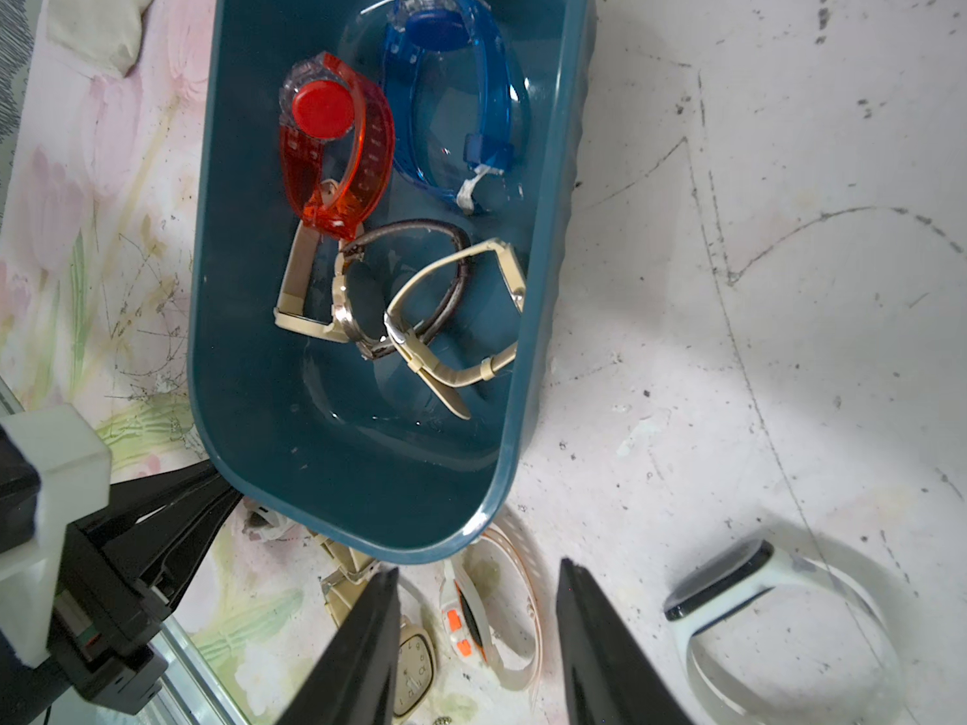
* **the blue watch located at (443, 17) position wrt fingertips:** 1 centimetre to the left; 12 centimetres up; 16 centimetres forward
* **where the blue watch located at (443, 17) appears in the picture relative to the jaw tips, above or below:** above
